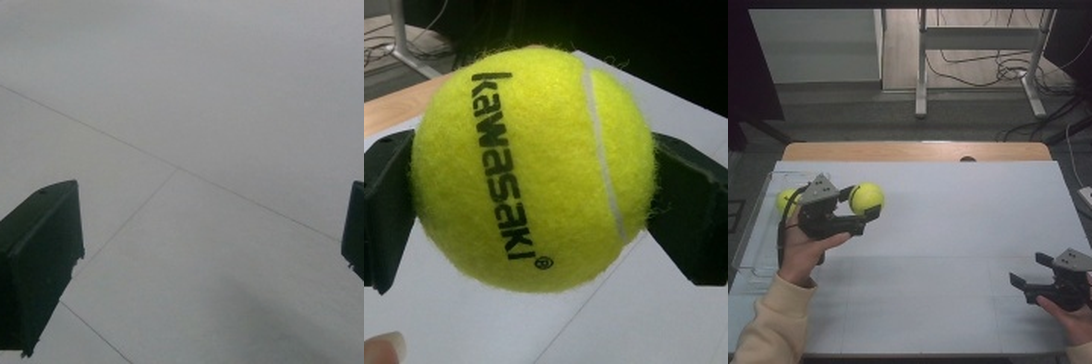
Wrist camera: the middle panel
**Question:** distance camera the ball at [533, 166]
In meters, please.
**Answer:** 0.076 m

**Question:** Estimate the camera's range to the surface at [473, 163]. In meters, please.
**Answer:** 0.076 m

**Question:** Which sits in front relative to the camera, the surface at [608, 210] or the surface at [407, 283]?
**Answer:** the surface at [608, 210]

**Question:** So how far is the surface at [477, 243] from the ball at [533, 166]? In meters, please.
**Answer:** 0.025 m

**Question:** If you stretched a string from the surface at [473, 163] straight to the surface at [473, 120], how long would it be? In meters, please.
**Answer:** 0.010 m

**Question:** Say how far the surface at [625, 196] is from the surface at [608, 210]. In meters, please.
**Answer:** 0.006 m

